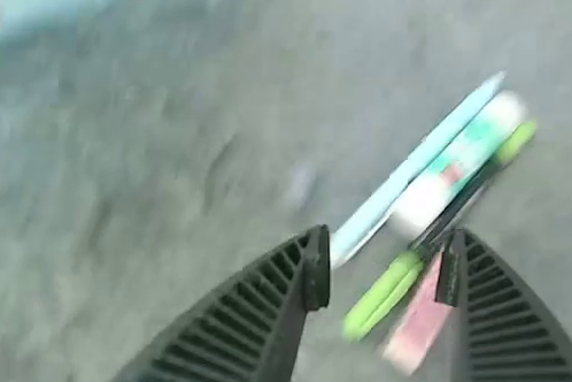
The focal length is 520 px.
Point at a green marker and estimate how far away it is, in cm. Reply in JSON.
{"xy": [381, 304], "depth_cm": 22.8}
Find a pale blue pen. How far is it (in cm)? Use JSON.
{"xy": [416, 166], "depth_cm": 25.0}
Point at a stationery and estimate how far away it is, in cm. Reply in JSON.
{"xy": [446, 183], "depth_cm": 24.1}
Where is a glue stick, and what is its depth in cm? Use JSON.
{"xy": [463, 161], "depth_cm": 24.7}
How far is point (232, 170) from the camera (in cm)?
24.4
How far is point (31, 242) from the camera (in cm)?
22.0
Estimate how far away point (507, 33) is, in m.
0.295
